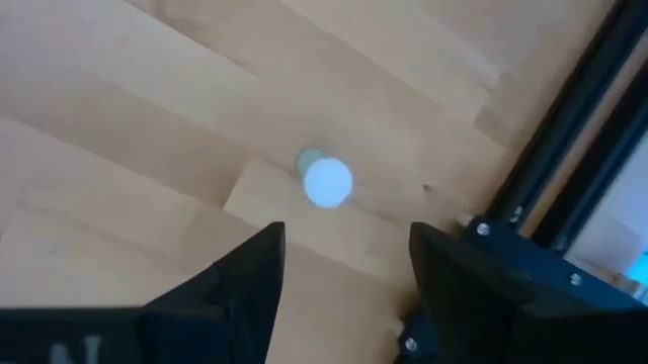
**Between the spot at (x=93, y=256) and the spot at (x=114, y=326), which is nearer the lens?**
spot at (x=114, y=326)

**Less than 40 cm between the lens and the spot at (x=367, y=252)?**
yep

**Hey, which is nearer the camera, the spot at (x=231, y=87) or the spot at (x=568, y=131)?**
spot at (x=231, y=87)

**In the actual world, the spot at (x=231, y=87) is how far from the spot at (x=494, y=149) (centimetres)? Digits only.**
20.0

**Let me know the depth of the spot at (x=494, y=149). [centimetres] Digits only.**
25.2

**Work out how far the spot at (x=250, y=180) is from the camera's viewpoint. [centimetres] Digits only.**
22.8

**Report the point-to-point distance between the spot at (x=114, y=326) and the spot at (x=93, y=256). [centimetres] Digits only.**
23.5

